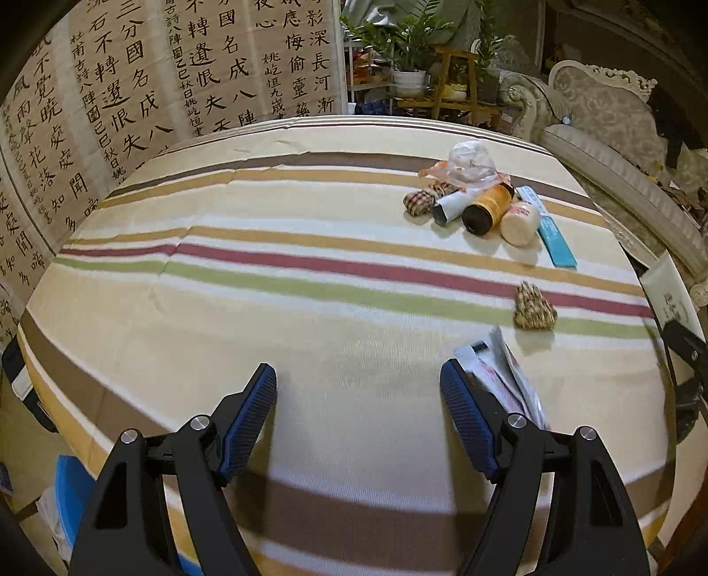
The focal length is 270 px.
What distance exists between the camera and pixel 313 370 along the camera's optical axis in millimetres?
122

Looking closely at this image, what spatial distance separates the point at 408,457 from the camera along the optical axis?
0.314ft

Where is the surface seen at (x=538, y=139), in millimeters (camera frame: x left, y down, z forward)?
(-1012, -879, 1071)

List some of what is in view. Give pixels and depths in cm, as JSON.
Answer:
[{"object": "striped tablecloth", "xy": [265, 310], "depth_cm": 14.4}, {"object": "red-and-white snack wrapper", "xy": [504, 367], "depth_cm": 11.6}, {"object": "crumpled checked wad", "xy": [534, 308], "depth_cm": 12.4}]

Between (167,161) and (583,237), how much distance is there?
23.77 inches

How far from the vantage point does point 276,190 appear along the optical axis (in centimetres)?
22.2

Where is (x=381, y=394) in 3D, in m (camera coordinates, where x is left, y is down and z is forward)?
(-0.011, 0.042, 0.114)

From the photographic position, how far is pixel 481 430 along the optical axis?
70 millimetres

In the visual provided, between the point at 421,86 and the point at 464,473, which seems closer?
the point at 464,473

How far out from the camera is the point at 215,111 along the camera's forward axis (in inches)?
24.90

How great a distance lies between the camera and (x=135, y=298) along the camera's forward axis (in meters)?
0.154

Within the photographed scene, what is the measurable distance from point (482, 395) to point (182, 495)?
0.323 feet

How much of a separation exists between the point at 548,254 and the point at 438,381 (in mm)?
133

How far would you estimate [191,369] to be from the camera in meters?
0.122

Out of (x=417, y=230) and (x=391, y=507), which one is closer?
(x=391, y=507)

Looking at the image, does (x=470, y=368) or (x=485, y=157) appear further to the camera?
(x=485, y=157)

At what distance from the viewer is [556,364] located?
0.369 feet

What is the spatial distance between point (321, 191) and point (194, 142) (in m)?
0.401
